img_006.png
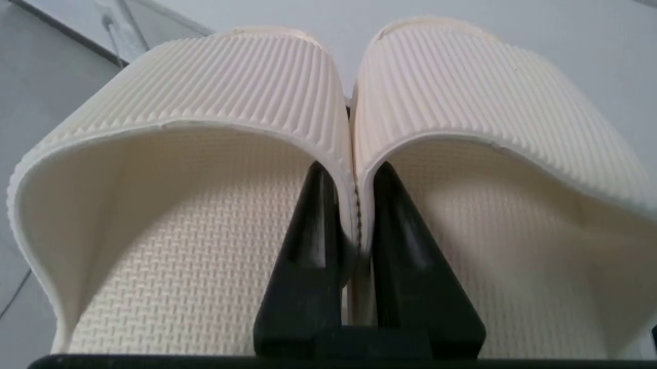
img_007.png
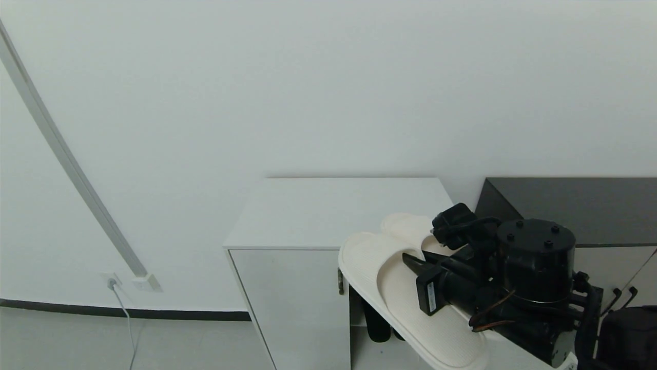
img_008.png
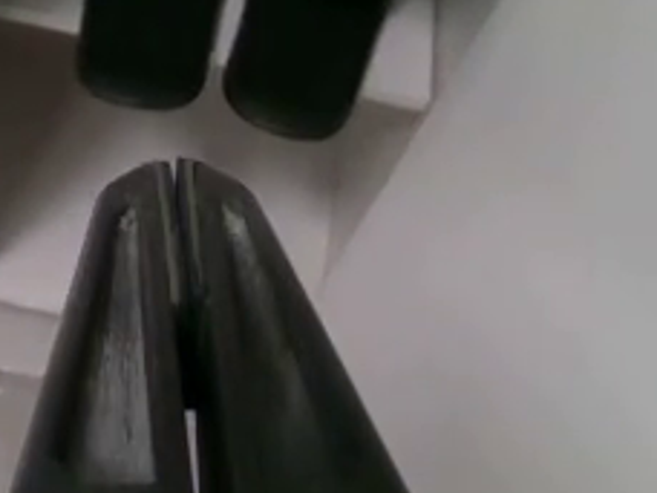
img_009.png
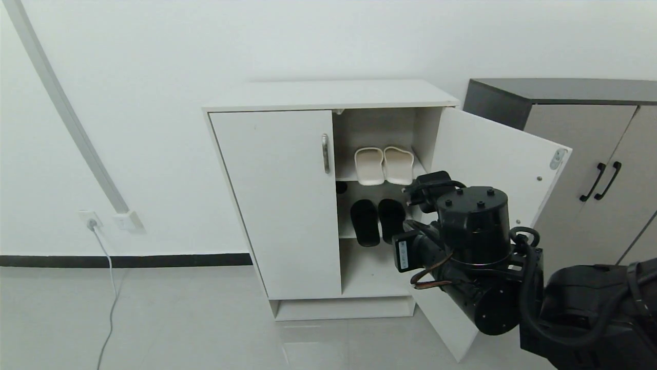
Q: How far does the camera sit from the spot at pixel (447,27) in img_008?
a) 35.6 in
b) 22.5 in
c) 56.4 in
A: b) 22.5 in
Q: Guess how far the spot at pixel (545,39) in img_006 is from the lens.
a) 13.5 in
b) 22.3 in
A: a) 13.5 in
